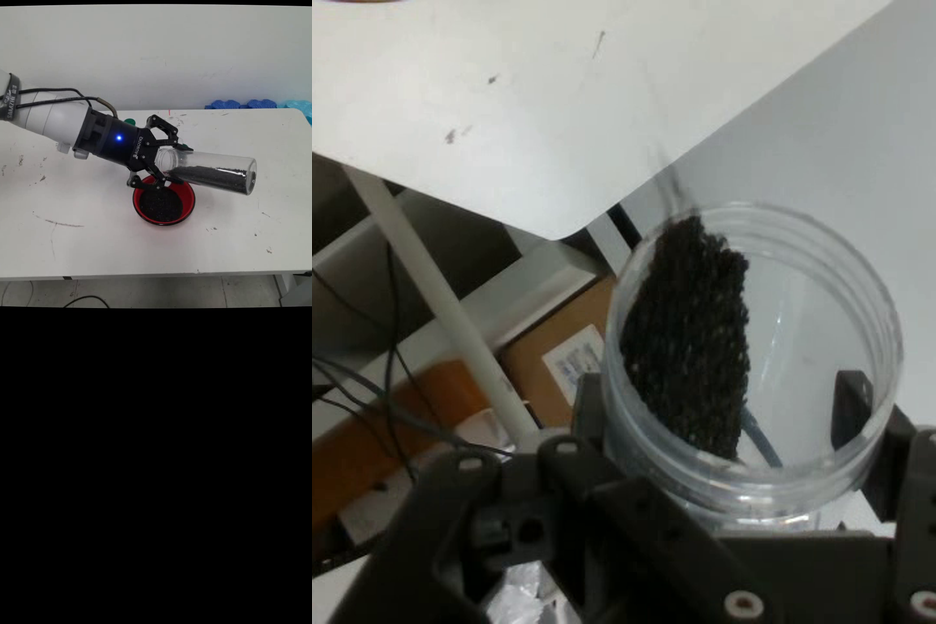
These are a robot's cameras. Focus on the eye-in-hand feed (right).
The camera sees the surface at (x=362, y=69) at a depth of 0.357 metres.
From the viewpoint of this photo, the surface at (x=336, y=232) is 1.530 metres away.
A string stretched from the surface at (x=362, y=69) to the surface at (x=336, y=232) would measure 1.254 metres.
Relative to the camera, the surface at (x=554, y=113) sits at a depth of 0.497 metres.
With the surface at (x=559, y=72) set to zero depth, the surface at (x=380, y=226) sits at 0.684 metres.
